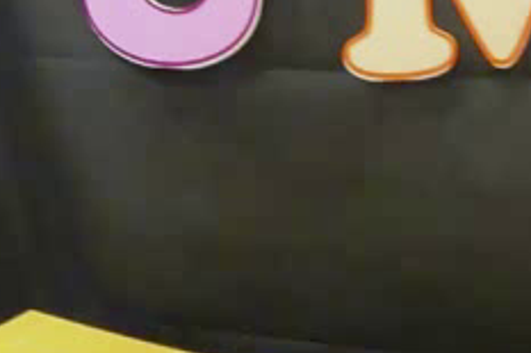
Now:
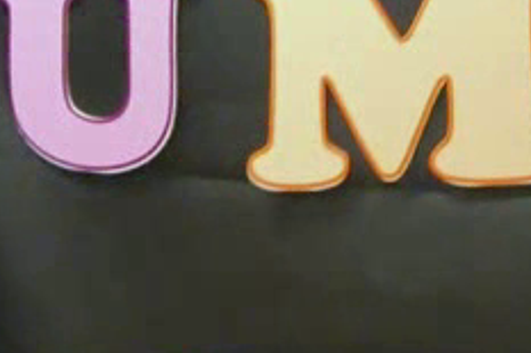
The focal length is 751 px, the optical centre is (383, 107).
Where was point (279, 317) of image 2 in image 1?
[380, 222]
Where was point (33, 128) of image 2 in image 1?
[106, 24]
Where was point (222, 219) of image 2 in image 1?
[317, 116]
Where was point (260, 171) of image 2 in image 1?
[358, 60]
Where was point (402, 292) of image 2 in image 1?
[517, 194]
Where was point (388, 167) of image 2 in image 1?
[500, 52]
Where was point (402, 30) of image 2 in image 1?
out of view
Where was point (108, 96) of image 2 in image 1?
out of view
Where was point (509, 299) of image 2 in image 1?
out of view
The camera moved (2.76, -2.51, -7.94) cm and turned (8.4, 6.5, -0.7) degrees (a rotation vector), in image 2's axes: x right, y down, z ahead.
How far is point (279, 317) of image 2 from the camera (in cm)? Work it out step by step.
Same point in image 1: (380, 222)
Lens distortion: too large to triangulate
Estimated depth ≈ 84.0 cm
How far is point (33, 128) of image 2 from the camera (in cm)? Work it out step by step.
Same point in image 1: (106, 24)
Lens distortion: too large to triangulate
Estimated depth ≈ 91.3 cm
